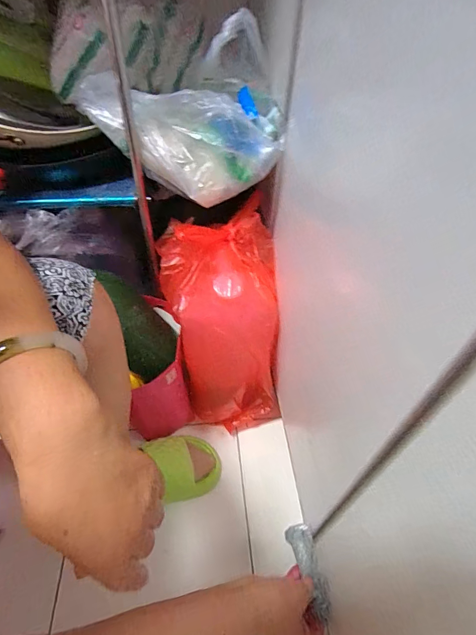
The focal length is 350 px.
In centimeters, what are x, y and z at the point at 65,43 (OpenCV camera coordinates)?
(-24.3, -38.6, 48.0)

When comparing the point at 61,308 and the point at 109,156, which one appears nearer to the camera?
the point at 61,308

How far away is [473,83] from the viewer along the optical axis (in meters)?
0.418

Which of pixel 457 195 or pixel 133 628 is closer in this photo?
pixel 133 628

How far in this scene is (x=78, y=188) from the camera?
0.574m

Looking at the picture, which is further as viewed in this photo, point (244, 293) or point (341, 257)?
point (341, 257)

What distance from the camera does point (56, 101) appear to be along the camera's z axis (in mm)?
513

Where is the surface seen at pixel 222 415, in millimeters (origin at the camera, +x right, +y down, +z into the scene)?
(-30, 182, 657)

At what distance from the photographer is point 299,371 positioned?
0.602m

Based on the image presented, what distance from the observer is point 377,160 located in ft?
1.660

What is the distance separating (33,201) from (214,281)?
32.2 centimetres

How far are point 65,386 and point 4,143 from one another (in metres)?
0.473

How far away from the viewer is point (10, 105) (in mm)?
503

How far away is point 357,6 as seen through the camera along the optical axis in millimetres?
384

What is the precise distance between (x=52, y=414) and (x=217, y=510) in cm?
52.3

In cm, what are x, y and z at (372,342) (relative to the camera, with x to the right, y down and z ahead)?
(21.3, 3.9, 56.8)

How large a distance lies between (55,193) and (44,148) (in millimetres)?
66

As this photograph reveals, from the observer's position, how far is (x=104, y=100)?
1.627 feet

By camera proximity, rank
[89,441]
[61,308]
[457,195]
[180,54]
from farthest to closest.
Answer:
[180,54] → [457,195] → [61,308] → [89,441]

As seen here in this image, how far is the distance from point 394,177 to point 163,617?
583 mm

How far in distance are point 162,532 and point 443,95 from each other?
0.779 m

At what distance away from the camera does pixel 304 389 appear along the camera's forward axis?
0.601 metres

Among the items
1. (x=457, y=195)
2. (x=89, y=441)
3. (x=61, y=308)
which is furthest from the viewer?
(x=457, y=195)
